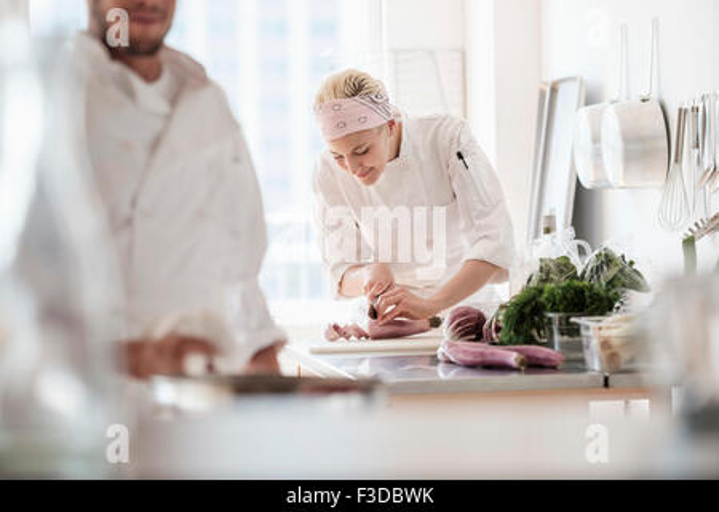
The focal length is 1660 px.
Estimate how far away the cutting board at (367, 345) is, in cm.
362.0
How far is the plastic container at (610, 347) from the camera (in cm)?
308.9
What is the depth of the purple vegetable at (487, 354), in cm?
332.4
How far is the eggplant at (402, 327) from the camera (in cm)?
371.0
